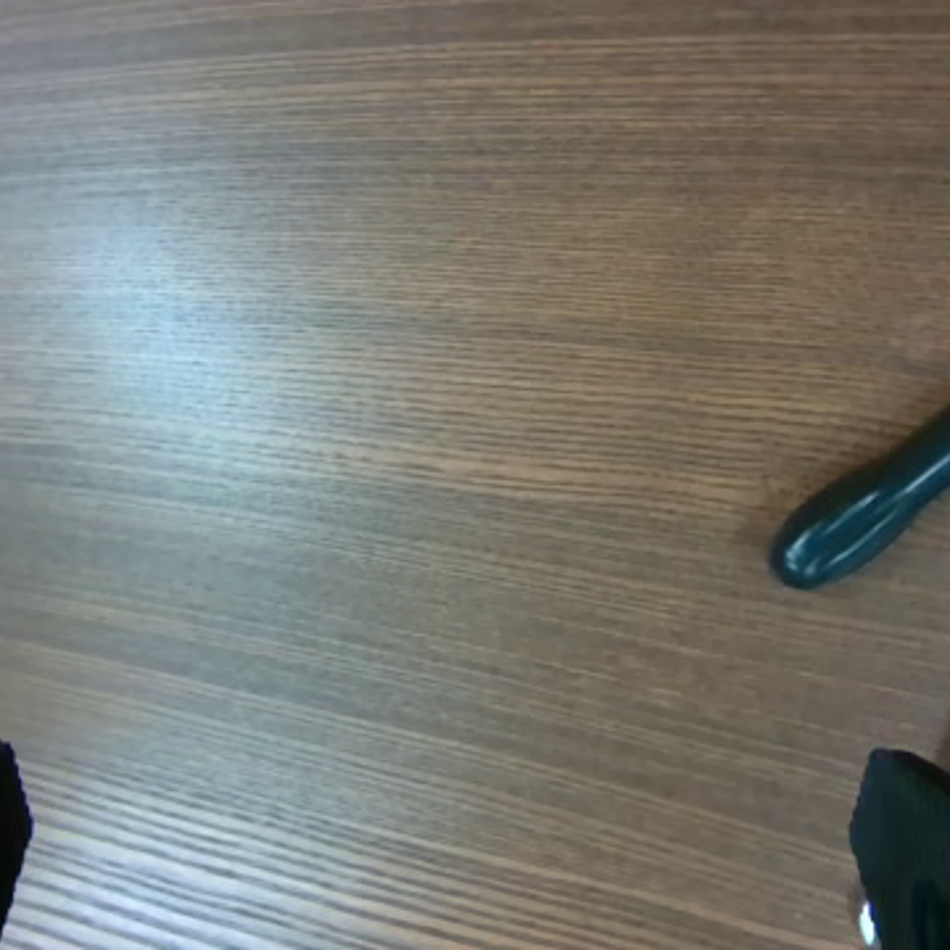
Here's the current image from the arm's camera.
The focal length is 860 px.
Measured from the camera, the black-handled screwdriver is 9 inches away.
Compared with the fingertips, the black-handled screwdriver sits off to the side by 5 inches to the right.
